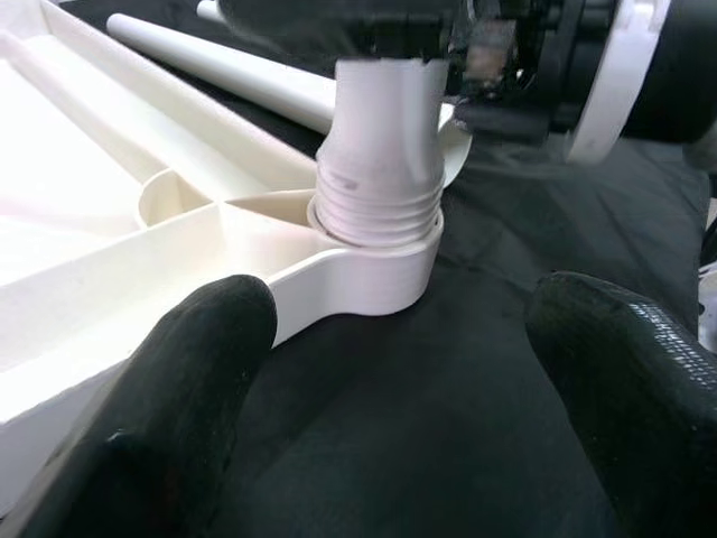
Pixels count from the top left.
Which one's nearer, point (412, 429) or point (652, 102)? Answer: That's point (652, 102).
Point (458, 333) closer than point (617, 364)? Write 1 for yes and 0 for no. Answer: 0
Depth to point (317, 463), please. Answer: 15.2 cm.
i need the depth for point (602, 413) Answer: 7.2 cm.
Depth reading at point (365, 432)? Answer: The camera is 16.2 cm from point (365, 432).
